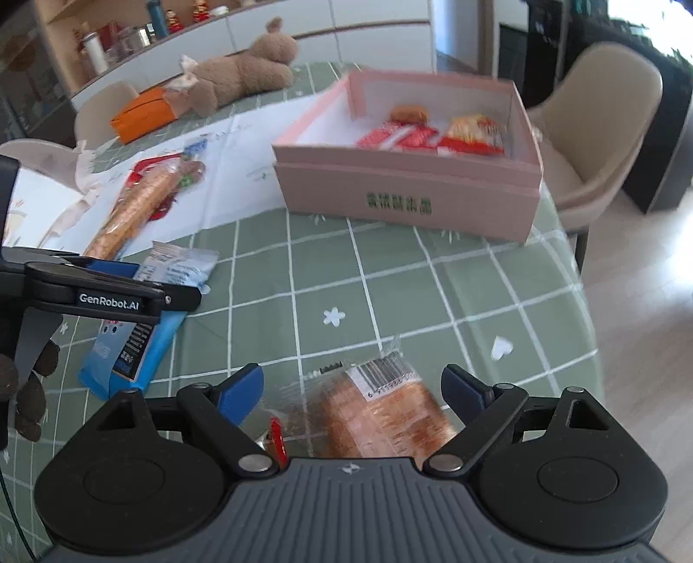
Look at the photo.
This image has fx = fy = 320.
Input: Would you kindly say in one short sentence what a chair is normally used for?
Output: It is normally used for sitting on.
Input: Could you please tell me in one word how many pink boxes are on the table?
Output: One
Input: Estimate the distance from the camera to the pink box seen at (412, 191). Roughly is fine. Write numbers in words.
Output: Twenty-two centimetres
Input: Depth of the long biscuit sleeve seen at (130, 212) from the viewer? Roughly is fine. Write numbers in words.
Output: Twenty-eight centimetres
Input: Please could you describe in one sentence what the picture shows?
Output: A black gripper with blue pads is at a packaged brown food item on a green checked tablecloth, with other packets, an open pink box holding snacks and a brown plush toy further back.
